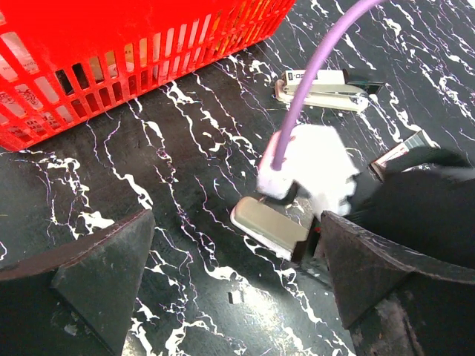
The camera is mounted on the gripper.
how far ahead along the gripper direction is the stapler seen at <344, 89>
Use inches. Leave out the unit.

11.0

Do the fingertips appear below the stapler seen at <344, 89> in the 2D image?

yes

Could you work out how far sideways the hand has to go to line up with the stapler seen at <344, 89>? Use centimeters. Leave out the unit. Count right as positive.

14.8

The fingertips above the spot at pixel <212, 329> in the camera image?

yes

